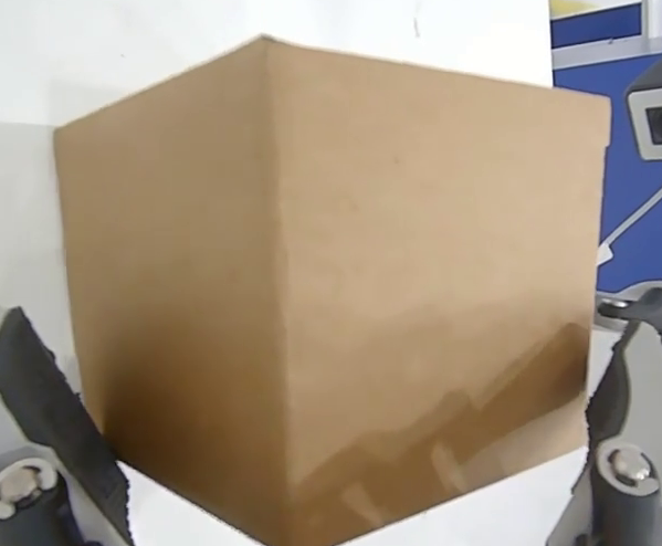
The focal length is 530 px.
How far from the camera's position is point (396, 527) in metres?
0.282

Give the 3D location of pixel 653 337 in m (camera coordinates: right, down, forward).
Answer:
(0.070, 0.014, 0.109)

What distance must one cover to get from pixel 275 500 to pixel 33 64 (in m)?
0.112

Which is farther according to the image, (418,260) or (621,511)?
(418,260)

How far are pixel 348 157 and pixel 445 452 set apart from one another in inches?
2.43

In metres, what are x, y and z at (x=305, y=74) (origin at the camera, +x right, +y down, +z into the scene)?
(-0.004, -0.030, 0.083)

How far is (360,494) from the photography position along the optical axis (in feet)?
0.308

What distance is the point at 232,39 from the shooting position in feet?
0.590

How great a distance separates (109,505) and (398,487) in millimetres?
52

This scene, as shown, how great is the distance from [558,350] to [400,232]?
5.5 centimetres

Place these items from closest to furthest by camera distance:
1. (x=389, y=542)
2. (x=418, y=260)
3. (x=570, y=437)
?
(x=418, y=260) → (x=570, y=437) → (x=389, y=542)

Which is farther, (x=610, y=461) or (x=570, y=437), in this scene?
(x=570, y=437)

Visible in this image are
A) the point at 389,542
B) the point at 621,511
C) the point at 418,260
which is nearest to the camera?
the point at 621,511

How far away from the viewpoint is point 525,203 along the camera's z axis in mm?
110

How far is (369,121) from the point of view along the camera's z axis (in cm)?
8.9

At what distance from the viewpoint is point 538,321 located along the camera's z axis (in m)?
0.116

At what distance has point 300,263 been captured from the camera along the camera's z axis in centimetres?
8.4

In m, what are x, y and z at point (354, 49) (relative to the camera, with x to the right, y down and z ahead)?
(0.010, -0.099, 0.240)

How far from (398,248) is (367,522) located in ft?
0.168

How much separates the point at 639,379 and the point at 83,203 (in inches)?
4.91

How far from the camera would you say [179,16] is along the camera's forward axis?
6.40 inches

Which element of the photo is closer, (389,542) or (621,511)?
(621,511)

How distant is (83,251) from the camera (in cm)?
12.6
